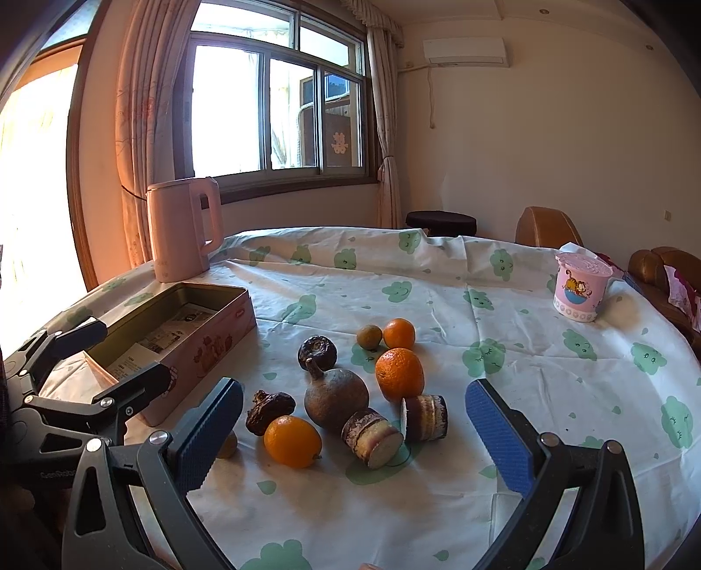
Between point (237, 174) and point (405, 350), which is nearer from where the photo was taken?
point (405, 350)

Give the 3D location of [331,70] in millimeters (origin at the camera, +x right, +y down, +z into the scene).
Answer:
(-176, -1826, 1536)

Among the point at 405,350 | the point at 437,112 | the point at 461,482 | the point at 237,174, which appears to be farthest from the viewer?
the point at 437,112

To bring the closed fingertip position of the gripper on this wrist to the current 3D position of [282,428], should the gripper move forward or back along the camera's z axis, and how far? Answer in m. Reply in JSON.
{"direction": "forward", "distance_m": 0.028}

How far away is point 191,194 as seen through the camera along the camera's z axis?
450 millimetres

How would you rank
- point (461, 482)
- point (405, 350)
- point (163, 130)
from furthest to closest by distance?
point (163, 130) → point (405, 350) → point (461, 482)

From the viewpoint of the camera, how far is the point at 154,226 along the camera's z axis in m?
0.44

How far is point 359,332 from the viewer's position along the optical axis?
282mm

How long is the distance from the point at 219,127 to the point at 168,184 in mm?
1089

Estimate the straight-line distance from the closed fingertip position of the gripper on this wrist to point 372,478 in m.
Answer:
0.08

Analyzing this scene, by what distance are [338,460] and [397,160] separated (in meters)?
2.65

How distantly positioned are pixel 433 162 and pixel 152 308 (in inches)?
101.91

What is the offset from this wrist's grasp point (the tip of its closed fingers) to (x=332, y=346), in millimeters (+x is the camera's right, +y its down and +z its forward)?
(-21, 5, 125)

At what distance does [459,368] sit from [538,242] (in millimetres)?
1188

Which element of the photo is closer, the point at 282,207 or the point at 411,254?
the point at 411,254

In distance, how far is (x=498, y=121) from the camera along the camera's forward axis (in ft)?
5.68

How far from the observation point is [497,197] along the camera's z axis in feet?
6.74

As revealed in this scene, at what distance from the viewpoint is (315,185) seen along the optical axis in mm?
1739

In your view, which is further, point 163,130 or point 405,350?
point 163,130

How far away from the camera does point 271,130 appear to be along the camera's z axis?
135.6 centimetres

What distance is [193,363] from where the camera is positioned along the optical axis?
22.8 cm

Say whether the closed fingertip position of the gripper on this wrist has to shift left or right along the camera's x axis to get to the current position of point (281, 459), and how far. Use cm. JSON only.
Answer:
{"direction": "left", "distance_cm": 4.8}

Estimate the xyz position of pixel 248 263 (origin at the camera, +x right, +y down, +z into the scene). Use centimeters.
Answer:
(-21.7, -8.0, 52.2)

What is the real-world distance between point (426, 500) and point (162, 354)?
31.5cm

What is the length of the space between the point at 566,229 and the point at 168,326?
5.186 feet

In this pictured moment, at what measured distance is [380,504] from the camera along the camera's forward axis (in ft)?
0.43

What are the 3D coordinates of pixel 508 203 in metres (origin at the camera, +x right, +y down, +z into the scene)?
(1.389, -0.885, 2.015)
